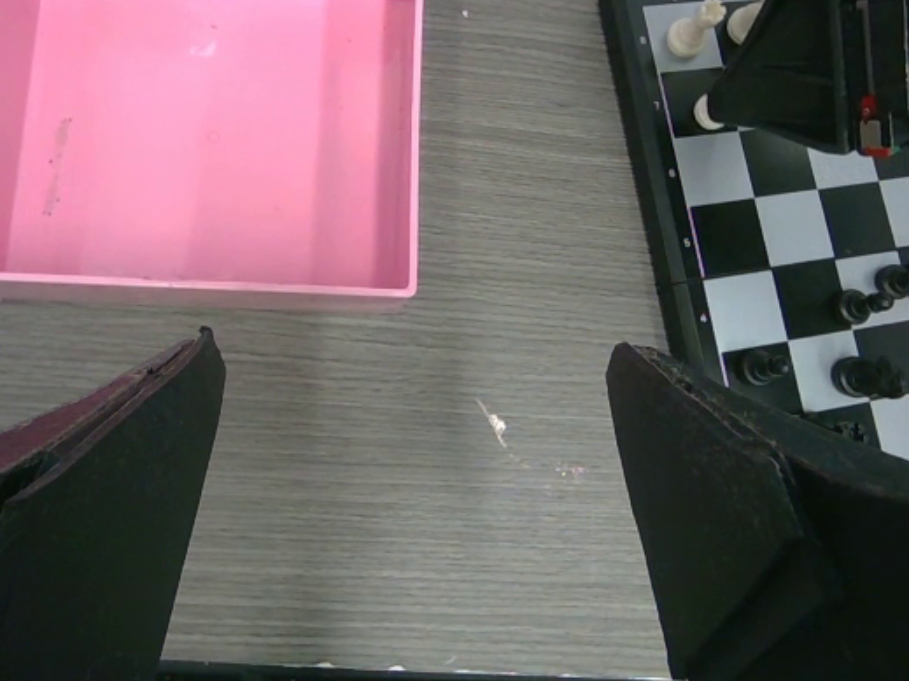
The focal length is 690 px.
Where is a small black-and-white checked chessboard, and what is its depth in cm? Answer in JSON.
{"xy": [766, 226], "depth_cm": 30.1}
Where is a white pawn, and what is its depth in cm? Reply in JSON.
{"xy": [687, 34], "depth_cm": 30.6}
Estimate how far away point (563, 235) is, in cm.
30.7
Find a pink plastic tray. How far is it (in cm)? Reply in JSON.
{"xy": [155, 100], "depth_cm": 29.4}
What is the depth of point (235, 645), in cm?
26.5
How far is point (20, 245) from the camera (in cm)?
27.8
